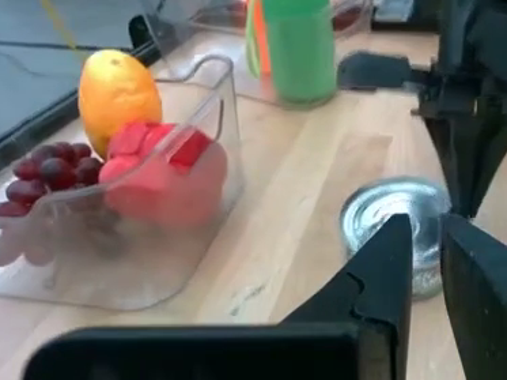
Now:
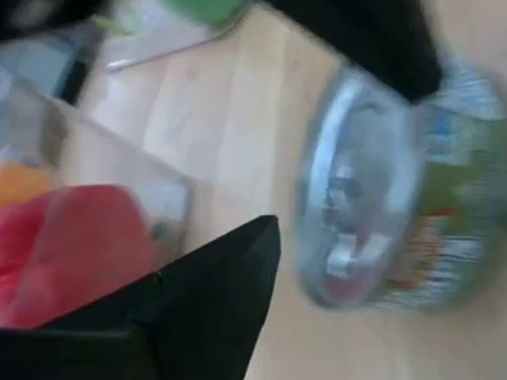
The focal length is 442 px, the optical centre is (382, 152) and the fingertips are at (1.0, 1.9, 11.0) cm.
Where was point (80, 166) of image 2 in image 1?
[222, 132]
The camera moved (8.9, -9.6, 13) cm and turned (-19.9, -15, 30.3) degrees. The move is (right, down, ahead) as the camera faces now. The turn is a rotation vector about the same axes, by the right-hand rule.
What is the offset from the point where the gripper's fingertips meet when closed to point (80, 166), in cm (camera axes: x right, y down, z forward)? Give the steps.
In image 1: (222, 132)
Lens distortion: small
Without the rotation = (222, 132) rotated by (19.9, 15, -30.3) degrees = (307, 38)
Shift in x = 307 − 80 = 227 px
Pixels from centre = 307 − 382 = -75 px
Depth = (focal length × move right − pixels from centre × move ahead) / shift = (442 × 8.9 − (-75) × 13) / 227 = (3933.8 − (-975)) / 227 = 4908.8 / 227 = 21.6 cm
Right of the camera = (x − centre x) × depth / focal length = (80 − 382) × 21.6 / 442 = -14.8 cm
Down from the camera = (y − centre y) × depth / focal length = (166 − 152) × 21.6 / 442 = 0.7 cm
From the fingertips = (right, down, depth) − fingertips = (-14.8, 0.7, 21.6) − (1.0, 1.9, 11.0) = (-15.8, -1.2, 10.6) cm
Would closing now pinch that exact spot? no
